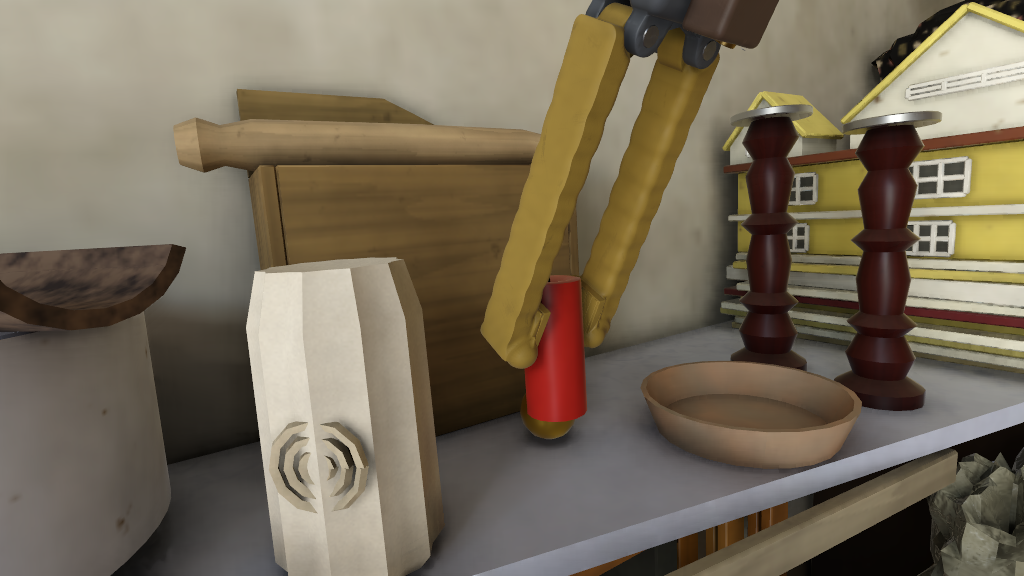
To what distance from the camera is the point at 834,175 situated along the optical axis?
66.2 cm

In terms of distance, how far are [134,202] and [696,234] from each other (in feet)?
2.35

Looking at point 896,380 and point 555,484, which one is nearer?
point 555,484

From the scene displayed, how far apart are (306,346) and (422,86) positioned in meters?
0.38

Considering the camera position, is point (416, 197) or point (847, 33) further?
point (847, 33)

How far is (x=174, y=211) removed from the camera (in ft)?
1.42

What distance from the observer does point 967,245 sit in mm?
555

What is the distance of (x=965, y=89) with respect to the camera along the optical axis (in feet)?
1.74

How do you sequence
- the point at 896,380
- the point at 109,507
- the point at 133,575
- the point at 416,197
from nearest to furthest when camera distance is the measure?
the point at 109,507, the point at 133,575, the point at 416,197, the point at 896,380

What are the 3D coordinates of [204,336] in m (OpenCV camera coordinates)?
(-0.280, 0.044, 0.454)

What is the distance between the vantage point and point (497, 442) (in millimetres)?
450

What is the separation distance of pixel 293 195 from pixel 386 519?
0.820 ft

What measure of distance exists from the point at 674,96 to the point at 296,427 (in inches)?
10.28

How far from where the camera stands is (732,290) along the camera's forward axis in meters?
0.79

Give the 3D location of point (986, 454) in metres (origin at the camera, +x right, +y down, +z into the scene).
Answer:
(0.753, 0.264, 0.792)

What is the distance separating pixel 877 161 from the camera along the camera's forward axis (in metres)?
0.46

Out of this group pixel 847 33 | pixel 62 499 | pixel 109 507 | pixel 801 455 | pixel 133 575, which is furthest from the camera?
pixel 847 33

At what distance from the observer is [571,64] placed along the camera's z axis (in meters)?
0.24

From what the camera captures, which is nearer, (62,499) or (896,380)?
(62,499)

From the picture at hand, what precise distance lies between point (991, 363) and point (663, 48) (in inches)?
21.89

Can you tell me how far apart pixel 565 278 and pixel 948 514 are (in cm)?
61.5

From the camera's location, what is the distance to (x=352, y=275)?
252mm

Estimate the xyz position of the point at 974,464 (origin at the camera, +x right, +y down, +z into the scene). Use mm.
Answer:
(563, 215, 607)
